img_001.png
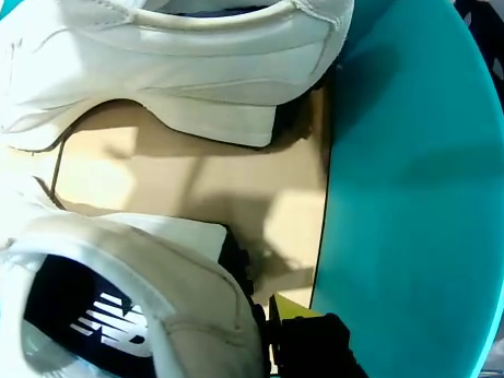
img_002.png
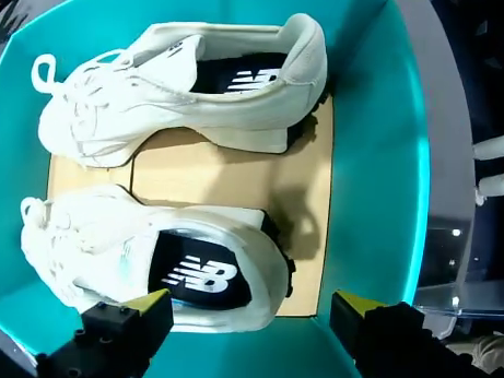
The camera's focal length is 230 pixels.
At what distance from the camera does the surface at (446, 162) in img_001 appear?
Approx. 6.9 cm.
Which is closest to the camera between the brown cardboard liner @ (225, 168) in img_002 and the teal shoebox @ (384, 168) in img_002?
The teal shoebox.
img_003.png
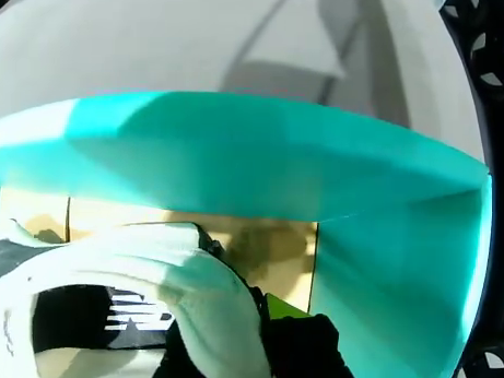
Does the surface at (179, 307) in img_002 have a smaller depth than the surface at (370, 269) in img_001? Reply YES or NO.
NO.
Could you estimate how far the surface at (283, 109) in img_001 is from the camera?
Approx. 13.1 cm.
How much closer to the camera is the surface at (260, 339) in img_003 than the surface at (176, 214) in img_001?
7.6 cm.
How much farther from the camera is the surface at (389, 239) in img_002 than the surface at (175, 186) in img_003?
4.0 cm.
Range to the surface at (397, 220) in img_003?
Approx. 7.9 cm.
